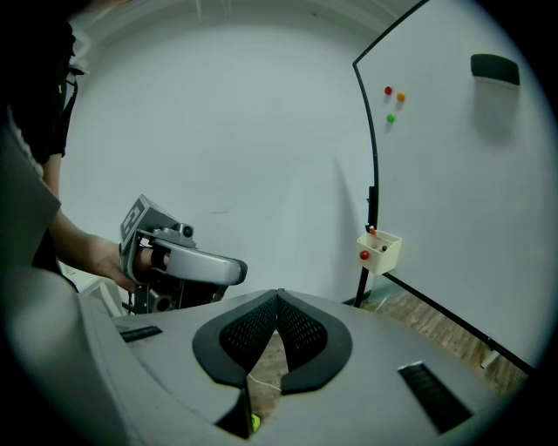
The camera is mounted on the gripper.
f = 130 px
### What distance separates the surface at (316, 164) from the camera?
31.4 in

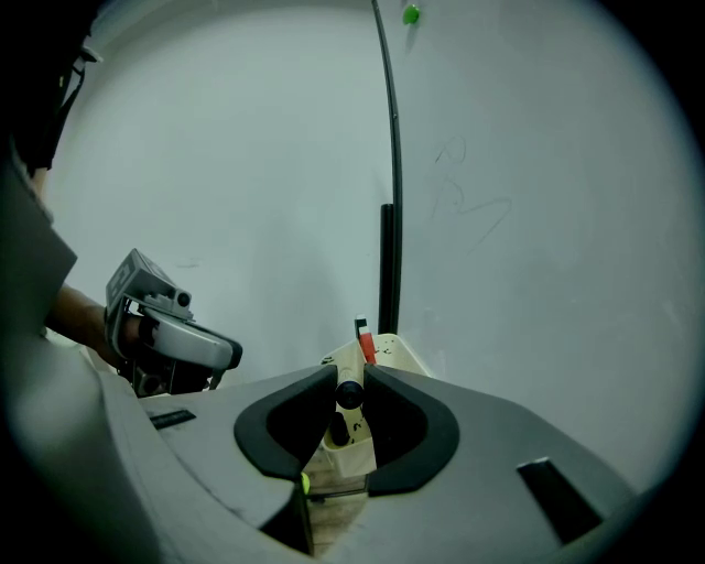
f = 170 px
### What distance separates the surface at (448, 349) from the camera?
4.4 in

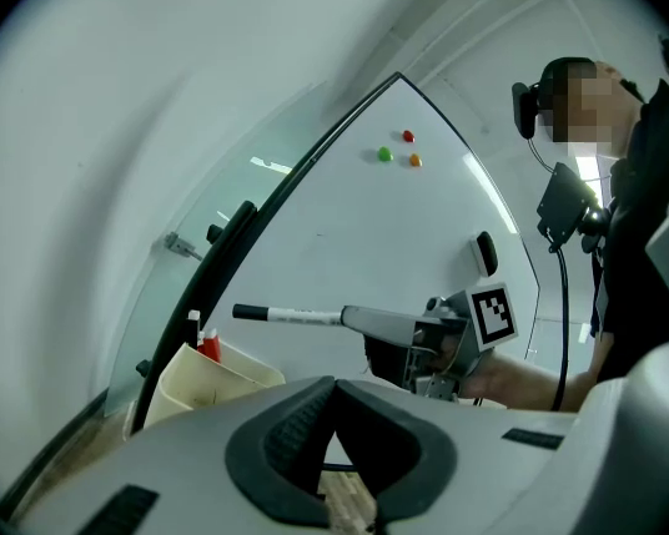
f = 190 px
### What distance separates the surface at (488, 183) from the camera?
19.0 in

